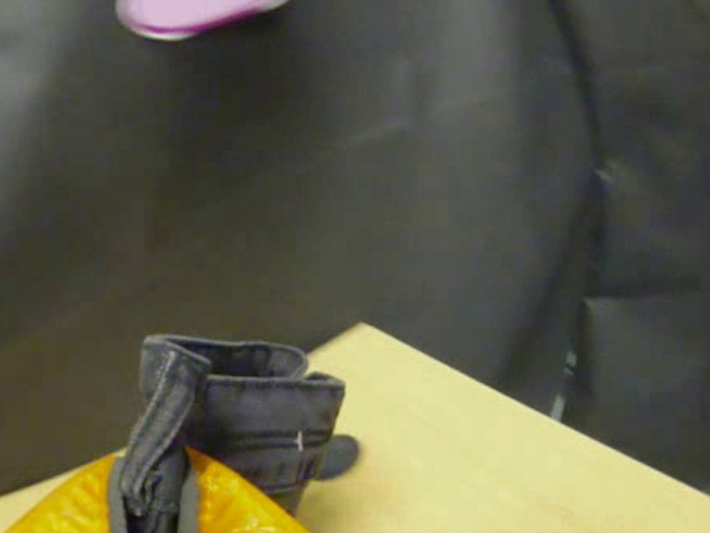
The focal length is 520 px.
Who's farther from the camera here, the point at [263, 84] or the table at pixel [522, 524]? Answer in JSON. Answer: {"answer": "point at [263, 84]"}
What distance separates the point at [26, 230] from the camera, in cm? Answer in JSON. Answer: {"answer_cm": 30.3}
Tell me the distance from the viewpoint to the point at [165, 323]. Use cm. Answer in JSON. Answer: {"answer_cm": 41.2}
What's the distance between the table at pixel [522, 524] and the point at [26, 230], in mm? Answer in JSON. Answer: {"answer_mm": 423}
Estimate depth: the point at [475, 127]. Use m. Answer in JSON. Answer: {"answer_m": 0.547}
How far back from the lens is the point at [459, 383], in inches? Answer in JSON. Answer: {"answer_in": 17.7}
